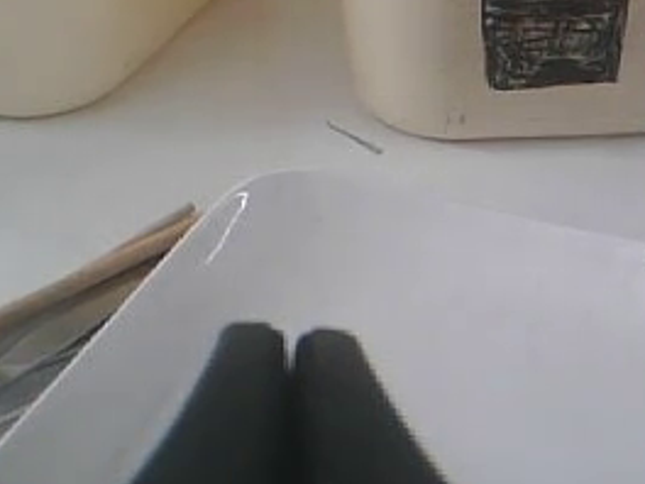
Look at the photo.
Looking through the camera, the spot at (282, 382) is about 10.5 centimetres away.
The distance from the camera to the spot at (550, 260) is 38.8 centimetres.
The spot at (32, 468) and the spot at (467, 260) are 15.0 centimetres apart.
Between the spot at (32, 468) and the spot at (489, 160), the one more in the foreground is the spot at (32, 468).
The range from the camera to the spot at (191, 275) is 39.0 centimetres.
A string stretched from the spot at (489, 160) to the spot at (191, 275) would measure 13.6 centimetres.
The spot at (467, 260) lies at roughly 39.5 centimetres from the camera.
